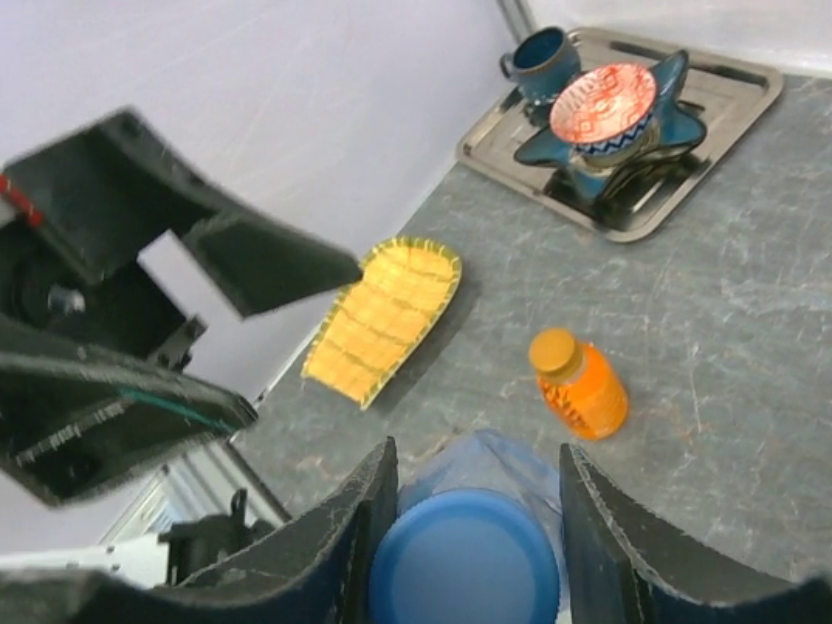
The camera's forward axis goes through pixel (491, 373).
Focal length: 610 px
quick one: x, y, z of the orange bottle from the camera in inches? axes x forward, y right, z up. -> 18.9, 2.8, -0.5
